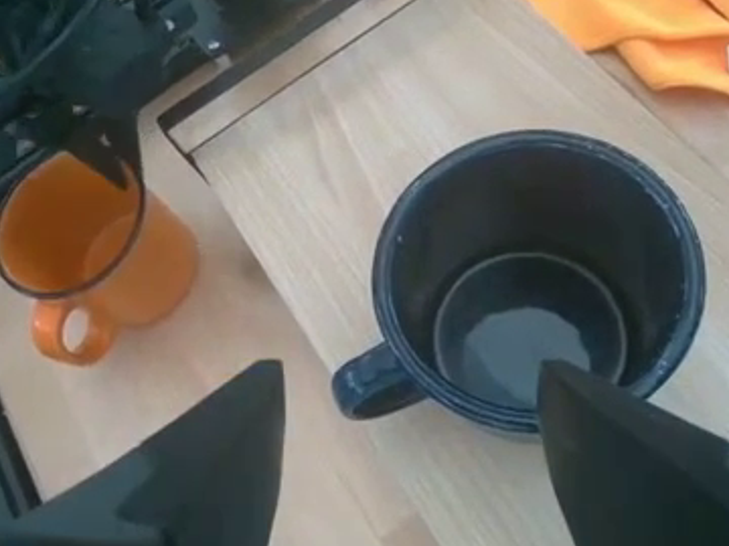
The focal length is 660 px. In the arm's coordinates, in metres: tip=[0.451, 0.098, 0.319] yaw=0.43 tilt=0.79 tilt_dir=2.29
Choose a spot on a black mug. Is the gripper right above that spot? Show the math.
Black mug: at (545, 306)
Where the gripper would land: (505, 490)
Offset right in the image ~ 0.023 m
Offset up in the image ~ 0.073 m
Image right, in the arm's axes = (cos(yaw), sin(yaw)) = (cos(0.43), sin(0.43)) = (0.909, 0.417)
Image up, in the arm's axes = (-sin(yaw), cos(yaw)) = (-0.417, 0.909)
Move = offset right * image right + offset up * image up = 0.023 * (0.909, 0.417) + 0.073 * (-0.417, 0.909) = (-0.010, 0.076) m
Goal = tip + move = (0.451, 0.098) + (-0.010, 0.076) = (0.441, 0.174) m
Distance to move = sqrt((-0.010)**2 + 0.076**2) = 0.077 m
Lined up (within 0.02 m)? 0.077 >= 0.02, so no
